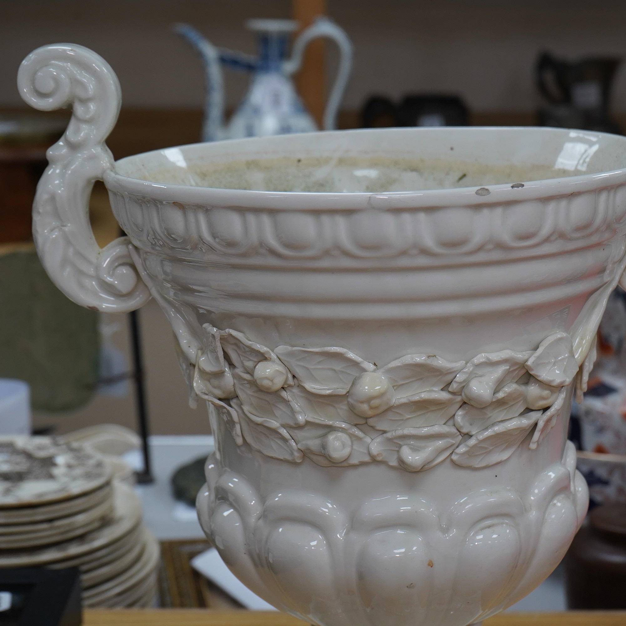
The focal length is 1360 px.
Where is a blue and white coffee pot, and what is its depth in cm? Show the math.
Position in the image: (268, 81)
Endpoints: (208, 96), (351, 58)
Span in the image = √((351 - 208)² + (96 - 58)²) = 148 px
Actual span ≈ 18.4 cm
Distance = focal length · actual span / span in the image = 1360 · 18.4 / 148 = 169.1 cm
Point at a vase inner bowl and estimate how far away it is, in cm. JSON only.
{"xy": [387, 161], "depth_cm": 85.7}
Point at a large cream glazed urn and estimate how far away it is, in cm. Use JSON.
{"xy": [385, 322], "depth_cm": 70.1}
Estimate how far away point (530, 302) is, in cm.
71.2
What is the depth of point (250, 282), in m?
0.698
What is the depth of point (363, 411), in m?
0.709
